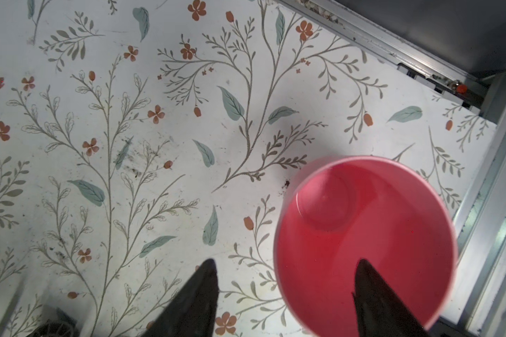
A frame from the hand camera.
Where in the image do you see an aluminium frame rail, and how far from the camera (in mm)? column 490, row 206, 204 mm
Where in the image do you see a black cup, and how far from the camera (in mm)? I can't spot any black cup.
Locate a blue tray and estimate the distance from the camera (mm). No blue tray in view, so I can't say.
